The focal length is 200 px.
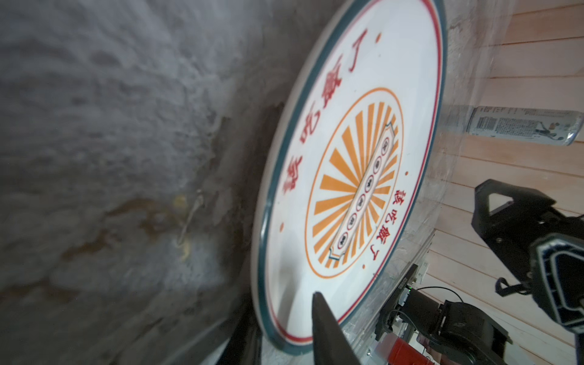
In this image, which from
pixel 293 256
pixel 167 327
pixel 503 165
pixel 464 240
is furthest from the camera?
pixel 464 240

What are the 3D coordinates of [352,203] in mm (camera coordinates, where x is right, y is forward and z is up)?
(41, 126, -9)

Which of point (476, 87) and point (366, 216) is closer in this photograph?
point (366, 216)

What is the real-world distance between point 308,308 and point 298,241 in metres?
0.046

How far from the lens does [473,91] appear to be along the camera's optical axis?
0.358 meters

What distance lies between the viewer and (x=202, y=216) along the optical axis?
63mm

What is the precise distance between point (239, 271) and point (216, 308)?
1.5cm

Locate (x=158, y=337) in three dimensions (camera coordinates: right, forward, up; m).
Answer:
(-0.041, 0.065, -0.044)

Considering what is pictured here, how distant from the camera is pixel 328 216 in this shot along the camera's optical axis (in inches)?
4.26

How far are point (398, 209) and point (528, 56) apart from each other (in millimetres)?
603

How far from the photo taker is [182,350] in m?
0.073

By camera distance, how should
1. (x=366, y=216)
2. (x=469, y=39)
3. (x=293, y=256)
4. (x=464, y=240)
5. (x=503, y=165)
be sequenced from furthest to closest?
1. (x=464, y=240)
2. (x=503, y=165)
3. (x=469, y=39)
4. (x=366, y=216)
5. (x=293, y=256)

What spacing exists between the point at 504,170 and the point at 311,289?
68.1cm

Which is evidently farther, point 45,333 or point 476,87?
point 476,87

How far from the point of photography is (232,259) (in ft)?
0.254

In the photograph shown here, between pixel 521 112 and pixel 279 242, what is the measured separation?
569mm

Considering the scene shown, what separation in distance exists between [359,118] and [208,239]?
8.4 cm

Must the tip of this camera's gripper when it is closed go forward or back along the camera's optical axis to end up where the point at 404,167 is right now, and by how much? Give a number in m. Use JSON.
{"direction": "forward", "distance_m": 0.078}

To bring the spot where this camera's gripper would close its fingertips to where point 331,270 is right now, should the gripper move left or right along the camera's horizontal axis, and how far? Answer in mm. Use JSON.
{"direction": "right", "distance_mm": 30}

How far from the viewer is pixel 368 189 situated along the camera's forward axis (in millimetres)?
137

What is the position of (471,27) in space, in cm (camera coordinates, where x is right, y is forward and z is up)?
(20.4, 22.4, 16.5)

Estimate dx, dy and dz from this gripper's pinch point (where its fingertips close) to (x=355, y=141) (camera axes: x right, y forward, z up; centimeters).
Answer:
(3.6, 1.0, 7.3)

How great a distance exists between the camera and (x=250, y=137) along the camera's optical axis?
0.067m

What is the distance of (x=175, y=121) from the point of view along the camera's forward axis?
0.166ft

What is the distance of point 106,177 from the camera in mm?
45

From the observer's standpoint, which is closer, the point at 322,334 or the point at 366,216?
the point at 322,334

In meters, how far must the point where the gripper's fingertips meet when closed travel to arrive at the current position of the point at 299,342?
0.028
